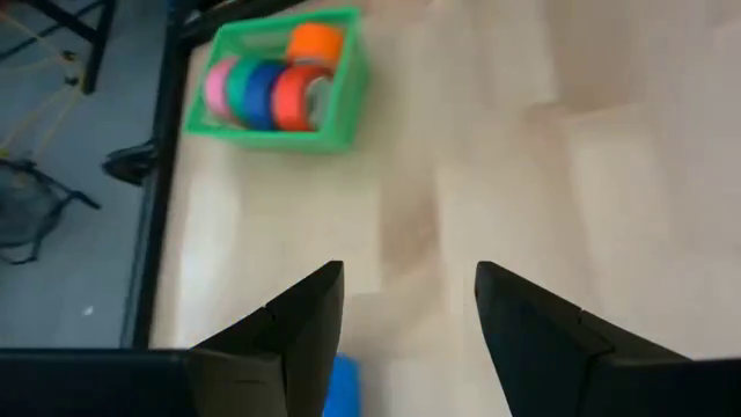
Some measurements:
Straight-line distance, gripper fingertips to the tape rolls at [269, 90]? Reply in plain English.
Straight-line range from the fingertips to the tape rolls at [269, 90]: 23.4 centimeters.

